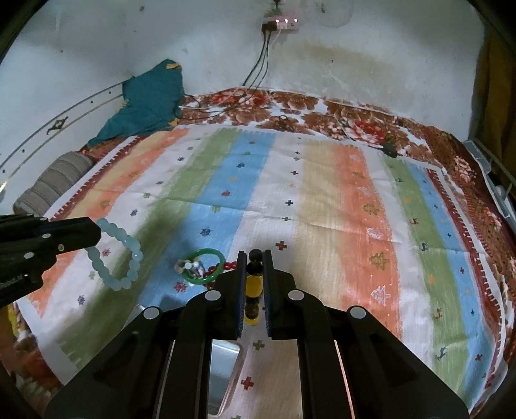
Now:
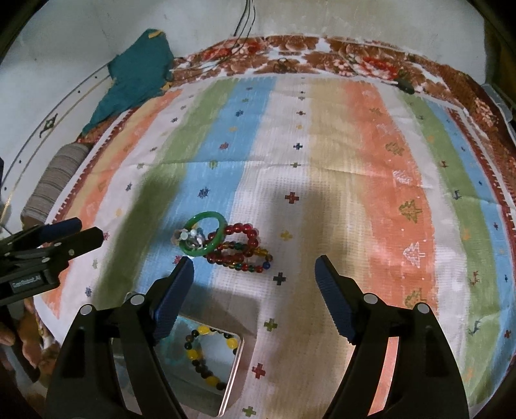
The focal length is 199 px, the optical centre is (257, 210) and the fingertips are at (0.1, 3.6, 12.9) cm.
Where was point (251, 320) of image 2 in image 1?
[242, 340]
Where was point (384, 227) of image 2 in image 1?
[356, 273]
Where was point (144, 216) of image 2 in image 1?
[147, 242]
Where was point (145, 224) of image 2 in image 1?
[148, 250]
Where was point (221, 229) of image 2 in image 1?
[221, 265]
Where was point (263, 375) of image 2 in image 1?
[252, 386]
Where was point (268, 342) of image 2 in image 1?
[256, 359]
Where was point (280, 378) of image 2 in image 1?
[266, 389]
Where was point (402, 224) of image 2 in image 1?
[371, 271]
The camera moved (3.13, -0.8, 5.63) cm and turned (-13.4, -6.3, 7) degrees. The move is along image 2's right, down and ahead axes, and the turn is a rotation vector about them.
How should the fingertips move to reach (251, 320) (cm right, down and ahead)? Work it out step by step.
Same point in image 1: (242, 340)
Lens distortion: too large to triangulate
Depth ≈ 20.5 cm
Right of the camera ≈ -0.7 cm
Down from the camera ≈ 12.7 cm
Offset = (right, down, depth) - fingertips = (-0.7, 12.7, 20.5) - (0.1, 3.6, 12.9) = (-0.8, 9.1, 7.6) cm
Between the fingers? no
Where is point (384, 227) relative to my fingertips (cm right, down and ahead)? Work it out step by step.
Same point in image 1: (356, 273)
Lens distortion: too large to triangulate
Depth ≈ 23.3 cm
Right of the camera ≈ 17.6 cm
Down from the camera ≈ 2.2 cm
Offset = (right, down, depth) - fingertips = (17.6, 2.2, 23.3) - (0.1, 3.6, 12.9) = (17.5, -1.4, 10.4) cm
Between the fingers? no
